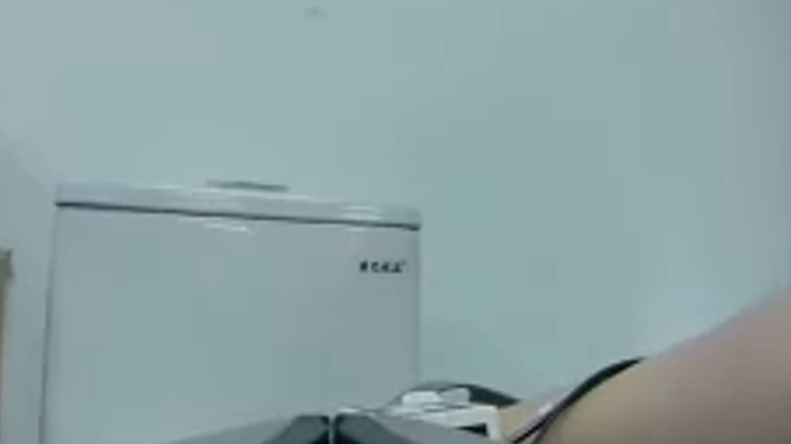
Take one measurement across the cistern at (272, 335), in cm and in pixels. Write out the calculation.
True size ≈ 34.4 cm
Endpoints: (45, 331), (416, 338)
Apparent size = √((416 − 45)² + (338 − 331)²) = 371 px
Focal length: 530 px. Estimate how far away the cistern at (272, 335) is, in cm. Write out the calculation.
Depth = focal length × true size ÷ apparent size = 530 × 34.4 ÷ 371 = 49.1 cm
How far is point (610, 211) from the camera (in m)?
0.888
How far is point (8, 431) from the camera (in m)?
0.559
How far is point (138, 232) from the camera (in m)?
0.453
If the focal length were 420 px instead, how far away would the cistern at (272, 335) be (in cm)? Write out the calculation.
Depth = focal length × true size ÷ apparent size = 420 × 34.4 ÷ 371 = 38.9 cm
